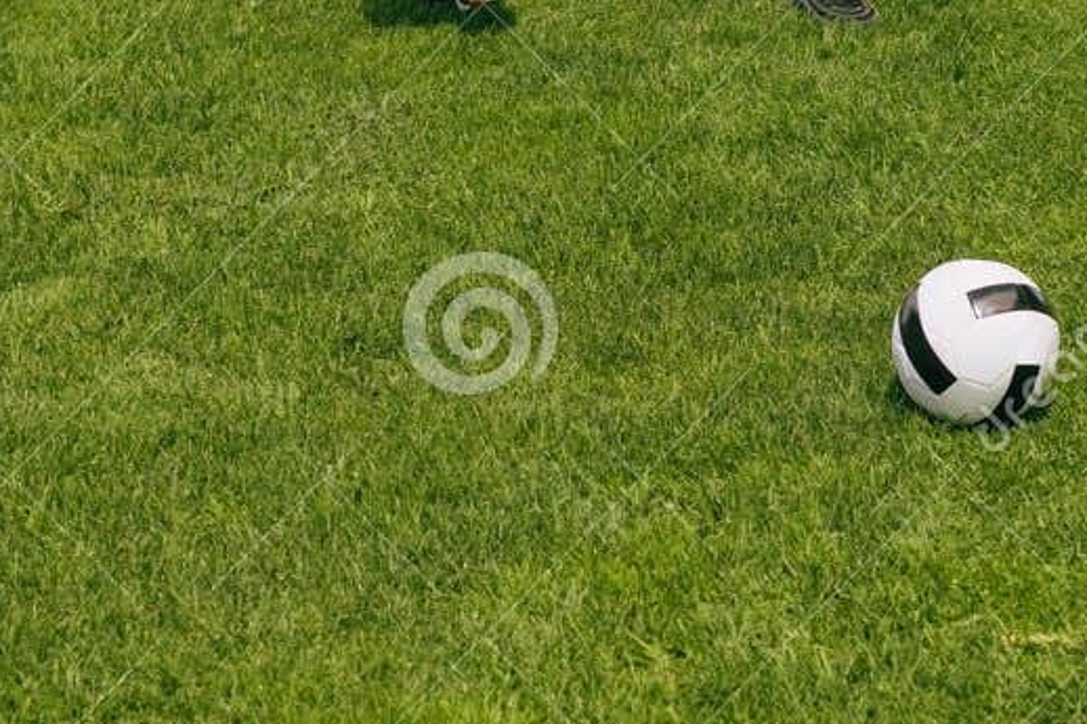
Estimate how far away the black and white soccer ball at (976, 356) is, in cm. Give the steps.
Opposite edges: (976, 261), (976, 432)
True span ≈ 26.3 cm
Apparent span = 432 − 261 = 171 px
Focal length ≈ 3060 px
Distance = focal length × true span ÷ apparent span = 3060 × 26.3 ÷ 171 = 470.6 cm
